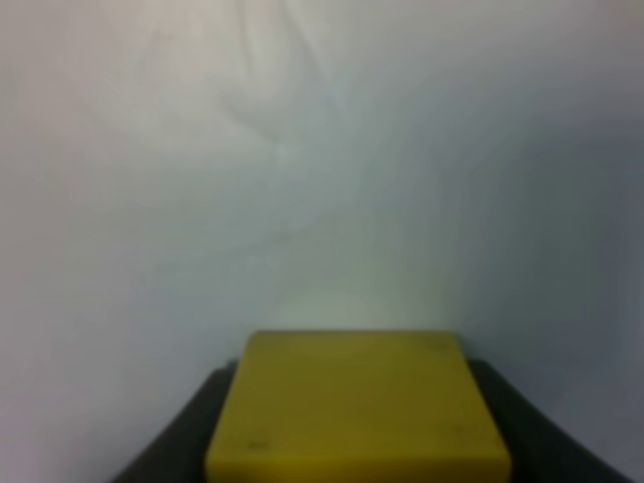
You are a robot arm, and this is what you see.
Query: How far back from the lens is pixel (536, 171)?
A: 187 millimetres
B: 120 millimetres
Result: B: 120 millimetres
Query: Pixel (445, 35) to pixel (97, 163), how far?
A: 42 millimetres
B: 71 millimetres
Result: B: 71 millimetres
Query: Less than 60 millimetres from the camera: is that where pixel (575, 163) is?
A: No
B: Yes
Result: A: No
Query: Say the depth of pixel (322, 146).
A: 119 millimetres
B: 67 millimetres
Result: A: 119 millimetres
Query: Need depth of pixel (50, 118) from the camera.
A: 184 millimetres
B: 285 millimetres
C: 440 millimetres
D: 119 millimetres
Result: D: 119 millimetres
Query: how far between pixel (536, 171) and pixel (524, 82)
A: 17 millimetres
B: 50 millimetres
C: 29 millimetres
Result: A: 17 millimetres
Query: What's the range from the camera to pixel (445, 35)?
A: 71 millimetres
B: 114 millimetres
Result: B: 114 millimetres
